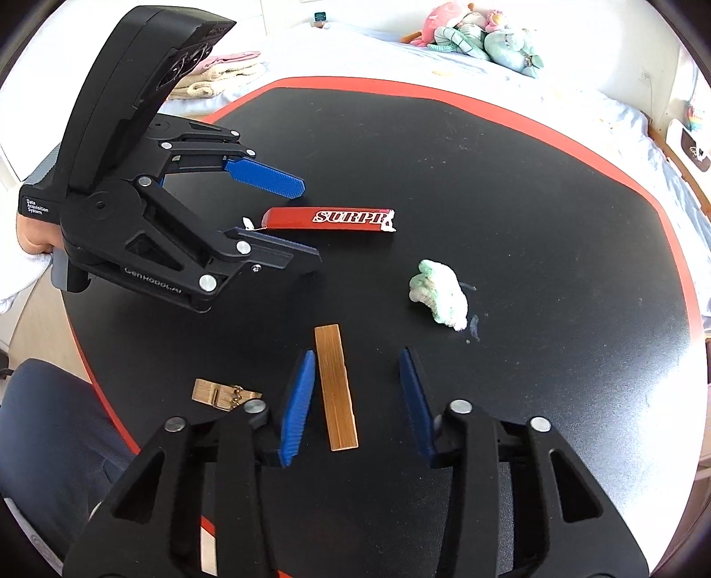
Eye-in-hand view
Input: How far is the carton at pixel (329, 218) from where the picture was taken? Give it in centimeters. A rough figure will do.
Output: About 16 centimeters from the camera.
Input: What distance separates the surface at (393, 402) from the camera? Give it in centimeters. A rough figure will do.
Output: Close to 12 centimeters.
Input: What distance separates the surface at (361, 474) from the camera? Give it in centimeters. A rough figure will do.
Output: It's roughly 10 centimeters from the lens.
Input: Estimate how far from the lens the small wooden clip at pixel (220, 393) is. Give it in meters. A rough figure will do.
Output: About 0.11 meters from the camera.
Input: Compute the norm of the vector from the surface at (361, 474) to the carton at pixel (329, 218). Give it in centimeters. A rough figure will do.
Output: Around 14 centimeters, point to point.
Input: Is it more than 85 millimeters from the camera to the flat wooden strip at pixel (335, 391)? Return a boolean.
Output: true
